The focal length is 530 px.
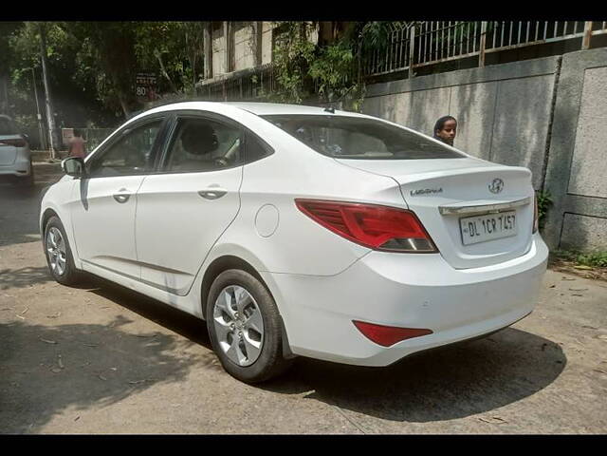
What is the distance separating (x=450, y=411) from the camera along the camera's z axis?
9.16ft

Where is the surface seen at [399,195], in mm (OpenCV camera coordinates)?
(448, -152, 2465)

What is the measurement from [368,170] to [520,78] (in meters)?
4.61

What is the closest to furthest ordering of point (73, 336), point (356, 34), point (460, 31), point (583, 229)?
1. point (73, 336)
2. point (583, 229)
3. point (460, 31)
4. point (356, 34)

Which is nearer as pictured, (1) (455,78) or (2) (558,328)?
(2) (558,328)

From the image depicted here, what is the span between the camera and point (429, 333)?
2492 millimetres

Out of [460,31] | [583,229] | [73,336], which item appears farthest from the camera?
[460,31]

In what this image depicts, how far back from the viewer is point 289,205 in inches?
105

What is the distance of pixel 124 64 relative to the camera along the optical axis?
21.5m

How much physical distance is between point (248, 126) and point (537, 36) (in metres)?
4.78

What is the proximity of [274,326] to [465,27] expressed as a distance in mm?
5873

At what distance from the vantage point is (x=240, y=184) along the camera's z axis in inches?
118

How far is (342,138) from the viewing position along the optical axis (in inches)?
128

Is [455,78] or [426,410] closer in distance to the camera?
[426,410]

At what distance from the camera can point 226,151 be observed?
3.31m

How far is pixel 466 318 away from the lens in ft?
8.46

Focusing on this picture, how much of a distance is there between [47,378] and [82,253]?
1.56 metres

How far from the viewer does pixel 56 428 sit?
8.47 ft

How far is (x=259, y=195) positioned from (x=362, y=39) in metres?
6.86

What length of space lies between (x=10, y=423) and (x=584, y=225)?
5.68m

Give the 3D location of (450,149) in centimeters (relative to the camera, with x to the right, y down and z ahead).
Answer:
(98, -52, 353)

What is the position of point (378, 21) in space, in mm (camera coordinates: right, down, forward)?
(1197, -3274, 8414)
